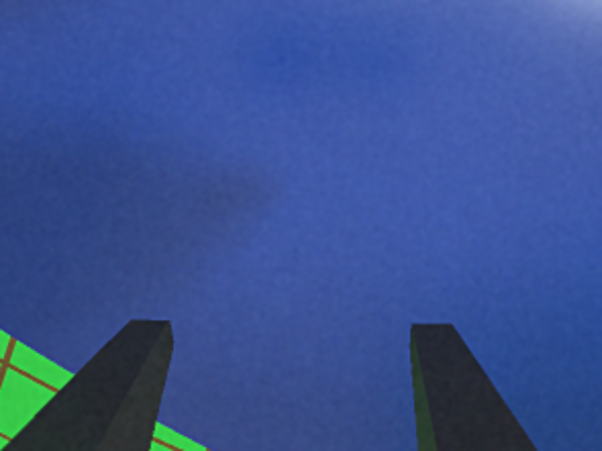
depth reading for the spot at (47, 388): 23.0 centimetres
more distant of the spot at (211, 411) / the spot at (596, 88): The spot at (211, 411)
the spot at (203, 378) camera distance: 22.0 centimetres
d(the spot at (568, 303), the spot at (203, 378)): 12.5 centimetres
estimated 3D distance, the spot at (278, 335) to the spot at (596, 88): 12.3 centimetres
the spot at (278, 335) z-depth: 20.9 centimetres
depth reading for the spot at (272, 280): 20.0 centimetres
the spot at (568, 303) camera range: 19.7 centimetres
